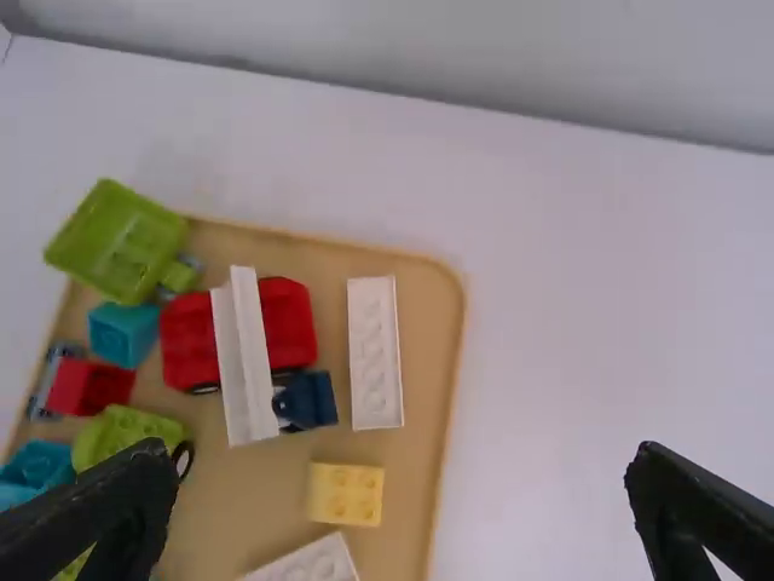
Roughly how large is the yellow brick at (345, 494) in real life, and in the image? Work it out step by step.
Physical size ≈ 4.3 cm
Edge pixels: (309, 492), (382, 497)
Size in pixels = √((382 - 309)² + (497 - 492)²) = 73 px
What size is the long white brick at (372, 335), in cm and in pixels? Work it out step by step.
Physical size ≈ 9.6 cm
Edge pixels: (369, 277), (378, 428)
Size in pixels = √((378 - 369)² + (428 - 277)²) = 151 px
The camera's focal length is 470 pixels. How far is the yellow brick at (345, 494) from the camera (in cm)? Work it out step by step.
Depth = focal length × physical size / size in pixels = 470 × 4.3 / 73 = 27.7 cm
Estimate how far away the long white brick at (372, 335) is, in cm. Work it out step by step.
Depth = focal length × physical size / size in pixels = 470 × 9.6 / 151 = 29.9 cm
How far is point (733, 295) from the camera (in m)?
0.32
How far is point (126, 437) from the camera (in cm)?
27.8
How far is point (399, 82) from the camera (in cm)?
37.7
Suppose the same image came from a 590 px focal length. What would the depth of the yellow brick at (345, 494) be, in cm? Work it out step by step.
Depth = focal length × physical size / size in pixels = 590 × 4.3 / 73 = 34.8 cm
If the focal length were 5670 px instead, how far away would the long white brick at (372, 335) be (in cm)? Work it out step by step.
Depth = focal length × physical size / size in pixels = 5670 × 9.6 / 151 = 360.5 cm
